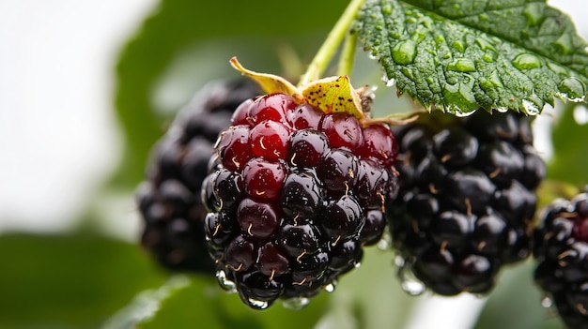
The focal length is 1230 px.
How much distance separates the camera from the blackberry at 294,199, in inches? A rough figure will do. Roughly 5 inches
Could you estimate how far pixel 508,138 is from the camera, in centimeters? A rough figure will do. Roughly 16 centimeters
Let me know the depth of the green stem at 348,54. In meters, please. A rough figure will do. Roughly 0.15 meters
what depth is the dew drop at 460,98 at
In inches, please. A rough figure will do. Roughly 6 inches
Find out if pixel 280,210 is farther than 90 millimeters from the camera Yep
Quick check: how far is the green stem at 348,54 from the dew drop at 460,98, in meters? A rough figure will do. Roughly 0.02 meters
